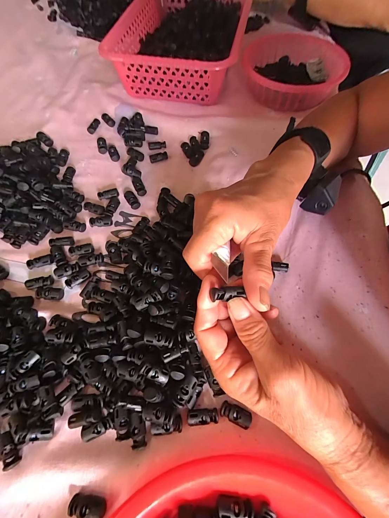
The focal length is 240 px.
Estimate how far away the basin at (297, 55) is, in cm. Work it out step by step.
Edge pixels: (242, 68), (349, 68)
True size ≈ 19.0 cm
Size in pixels = 349 − 242 = 107 px
Depth = focal length × true size ÷ size in pixels = 240 × 19.0 ÷ 107 = 42.6 cm
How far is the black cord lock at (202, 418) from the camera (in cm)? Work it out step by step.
Edge pixels: (187, 418), (218, 415)
True size ≈ 2.8 cm
Size in pixels = √((218 − 187)² + (418 − 415)²) = 31 px
Depth = focal length × true size ÷ size in pixels = 240 × 2.8 ÷ 31 = 21.7 cm
